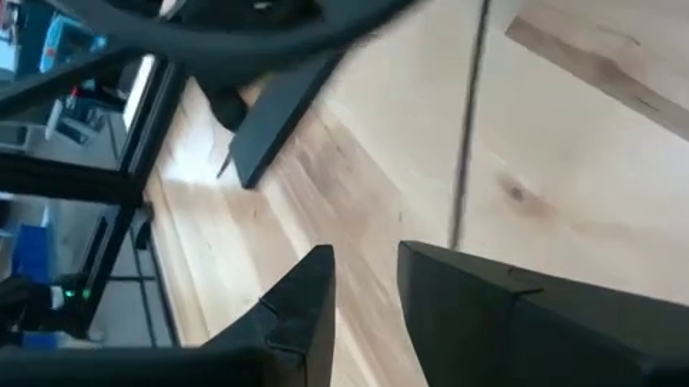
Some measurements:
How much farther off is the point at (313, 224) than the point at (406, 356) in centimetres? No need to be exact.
7 cm
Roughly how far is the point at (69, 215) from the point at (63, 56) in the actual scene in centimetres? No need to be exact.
242 cm
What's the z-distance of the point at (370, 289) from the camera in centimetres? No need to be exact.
26 cm
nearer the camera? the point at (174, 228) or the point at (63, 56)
the point at (174, 228)
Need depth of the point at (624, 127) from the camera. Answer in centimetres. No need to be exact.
17 cm
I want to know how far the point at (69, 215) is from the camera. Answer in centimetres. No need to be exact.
392 cm
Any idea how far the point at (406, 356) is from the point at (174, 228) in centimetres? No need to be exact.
32 cm
